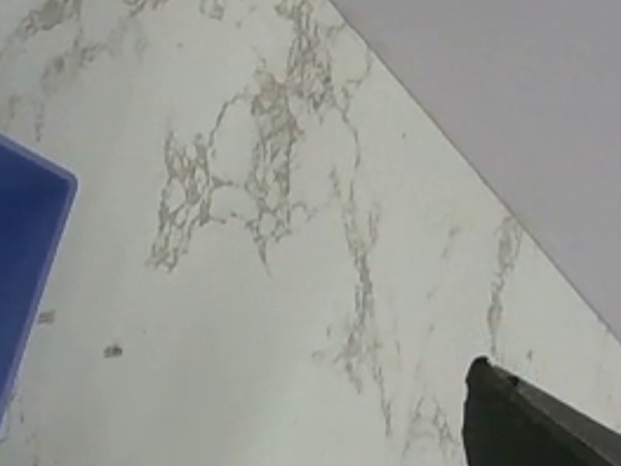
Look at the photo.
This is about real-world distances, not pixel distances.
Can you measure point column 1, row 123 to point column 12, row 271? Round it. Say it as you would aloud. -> Four inches
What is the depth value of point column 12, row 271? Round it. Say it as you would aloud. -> Eight inches
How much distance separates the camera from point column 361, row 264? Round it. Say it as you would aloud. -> Fifteen inches
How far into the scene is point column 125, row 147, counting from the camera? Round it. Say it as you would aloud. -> Twelve inches
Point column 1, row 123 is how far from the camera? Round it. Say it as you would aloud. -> Eleven inches
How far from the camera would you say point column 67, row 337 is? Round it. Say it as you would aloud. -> Twelve inches
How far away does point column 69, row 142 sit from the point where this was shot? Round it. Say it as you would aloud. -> Twelve inches
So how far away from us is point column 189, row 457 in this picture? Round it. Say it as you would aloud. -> Thirteen inches
